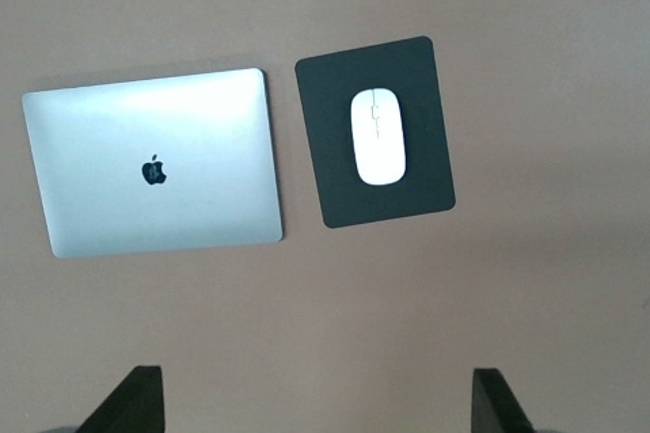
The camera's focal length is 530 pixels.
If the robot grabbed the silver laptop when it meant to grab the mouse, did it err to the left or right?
Left
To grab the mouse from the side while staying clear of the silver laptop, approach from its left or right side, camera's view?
Right
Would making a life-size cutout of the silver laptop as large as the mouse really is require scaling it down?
Yes
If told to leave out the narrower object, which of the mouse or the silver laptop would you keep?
The silver laptop
